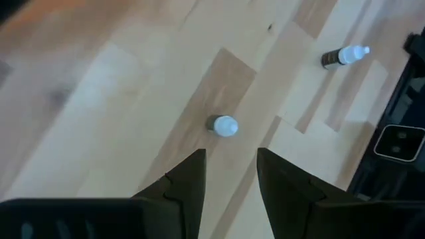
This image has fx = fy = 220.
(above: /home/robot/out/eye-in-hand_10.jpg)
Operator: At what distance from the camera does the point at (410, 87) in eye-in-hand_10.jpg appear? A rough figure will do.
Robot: 305 millimetres
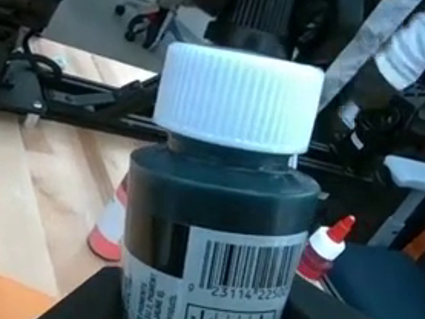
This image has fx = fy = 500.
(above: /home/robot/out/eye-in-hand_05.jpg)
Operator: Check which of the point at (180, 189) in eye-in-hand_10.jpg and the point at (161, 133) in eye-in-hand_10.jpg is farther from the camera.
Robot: The point at (161, 133) in eye-in-hand_10.jpg
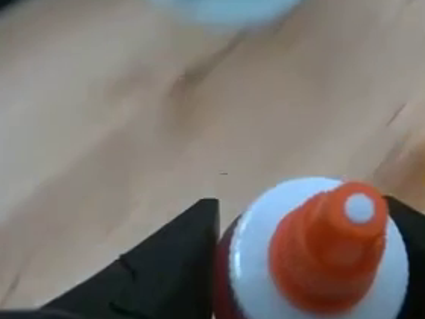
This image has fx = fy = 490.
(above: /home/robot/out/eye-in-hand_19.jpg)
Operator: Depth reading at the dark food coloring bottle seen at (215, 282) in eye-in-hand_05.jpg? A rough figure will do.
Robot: 80 millimetres
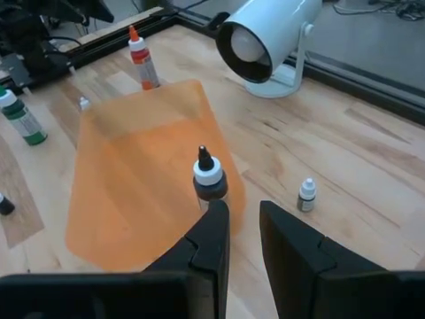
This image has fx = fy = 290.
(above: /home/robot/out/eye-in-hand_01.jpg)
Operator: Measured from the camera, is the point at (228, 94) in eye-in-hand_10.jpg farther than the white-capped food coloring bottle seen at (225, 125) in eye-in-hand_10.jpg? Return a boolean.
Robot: True
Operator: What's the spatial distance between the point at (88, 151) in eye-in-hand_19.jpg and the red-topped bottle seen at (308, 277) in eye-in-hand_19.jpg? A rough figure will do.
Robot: 172 millimetres
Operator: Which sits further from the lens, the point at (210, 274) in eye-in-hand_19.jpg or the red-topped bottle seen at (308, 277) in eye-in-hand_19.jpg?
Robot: The point at (210, 274) in eye-in-hand_19.jpg
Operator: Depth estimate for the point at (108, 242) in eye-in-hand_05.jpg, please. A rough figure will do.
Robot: 404 millimetres
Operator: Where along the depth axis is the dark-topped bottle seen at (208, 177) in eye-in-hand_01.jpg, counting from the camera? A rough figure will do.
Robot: 278 millimetres
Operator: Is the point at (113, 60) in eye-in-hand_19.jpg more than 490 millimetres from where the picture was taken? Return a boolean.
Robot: False
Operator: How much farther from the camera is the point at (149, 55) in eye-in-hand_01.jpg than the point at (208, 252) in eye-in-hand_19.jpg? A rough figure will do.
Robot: 463 millimetres
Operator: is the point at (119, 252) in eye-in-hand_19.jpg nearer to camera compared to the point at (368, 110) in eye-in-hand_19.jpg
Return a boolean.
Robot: True
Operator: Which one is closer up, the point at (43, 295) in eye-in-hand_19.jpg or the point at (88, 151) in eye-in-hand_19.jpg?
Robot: The point at (43, 295) in eye-in-hand_19.jpg
